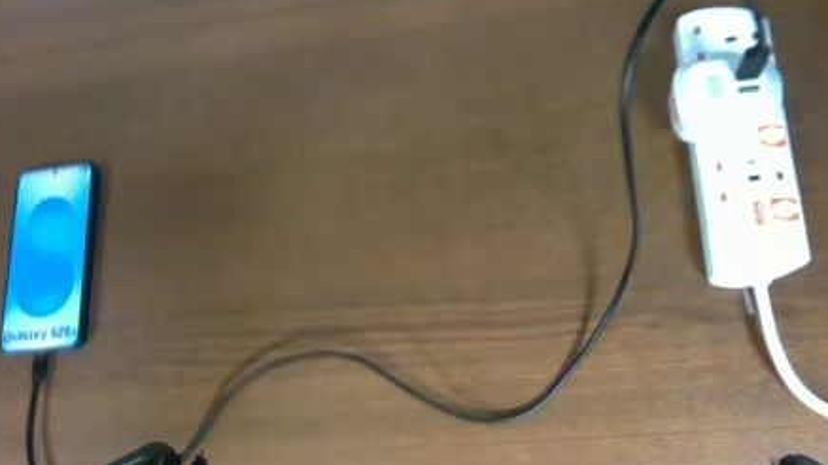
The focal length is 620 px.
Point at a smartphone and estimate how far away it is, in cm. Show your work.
Location: (46, 301)
Edges: (42, 349), (57, 166)
Apparent size = sqrt((57 - 42)**2 + (349 - 166)**2) = 184 px
Physical size ~ 15.8 cm
Distance from the camera = focal length * physical size / apparent size = 620 * 15.8 / 184 = 53.2 cm
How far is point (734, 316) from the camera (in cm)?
43.2
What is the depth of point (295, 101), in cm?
52.3
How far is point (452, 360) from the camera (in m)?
0.45
